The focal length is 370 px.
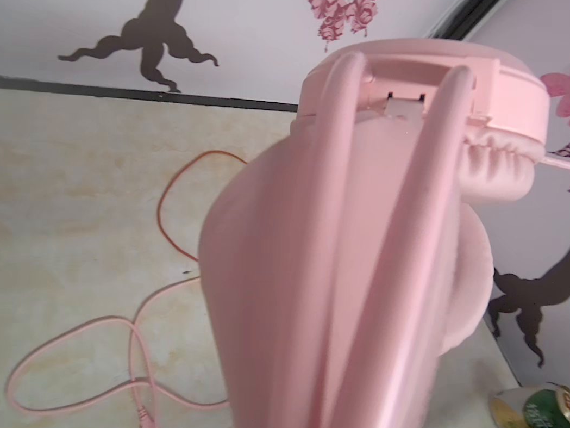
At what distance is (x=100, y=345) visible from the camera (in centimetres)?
41.2

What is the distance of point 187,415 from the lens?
0.42m

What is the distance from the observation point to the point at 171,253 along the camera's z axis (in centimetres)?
50.2

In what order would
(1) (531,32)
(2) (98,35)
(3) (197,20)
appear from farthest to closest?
(1) (531,32) > (3) (197,20) > (2) (98,35)

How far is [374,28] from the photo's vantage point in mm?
747

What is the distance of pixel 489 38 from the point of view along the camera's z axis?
0.76 m

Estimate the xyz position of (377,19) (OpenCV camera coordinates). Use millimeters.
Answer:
(187, -369, 726)

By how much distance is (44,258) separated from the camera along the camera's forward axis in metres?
0.42

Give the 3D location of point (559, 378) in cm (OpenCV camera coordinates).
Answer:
(51.9, 29.0, 71.2)

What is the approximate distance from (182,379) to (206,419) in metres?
0.05

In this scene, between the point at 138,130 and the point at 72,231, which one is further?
the point at 138,130

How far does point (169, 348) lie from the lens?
445mm

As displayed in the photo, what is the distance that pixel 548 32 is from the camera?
673 mm

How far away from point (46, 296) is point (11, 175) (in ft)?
0.51

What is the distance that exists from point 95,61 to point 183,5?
0.16 metres

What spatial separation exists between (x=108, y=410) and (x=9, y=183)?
0.28 m

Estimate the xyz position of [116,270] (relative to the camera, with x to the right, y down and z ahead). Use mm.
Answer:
(-212, 65, 457)

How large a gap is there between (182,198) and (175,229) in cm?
5.1

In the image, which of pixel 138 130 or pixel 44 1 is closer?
pixel 44 1

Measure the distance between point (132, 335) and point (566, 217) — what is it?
2.445ft

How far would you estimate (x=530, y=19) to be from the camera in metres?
0.69

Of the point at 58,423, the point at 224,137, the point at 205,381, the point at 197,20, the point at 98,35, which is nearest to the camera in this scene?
the point at 58,423

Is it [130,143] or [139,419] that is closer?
[139,419]
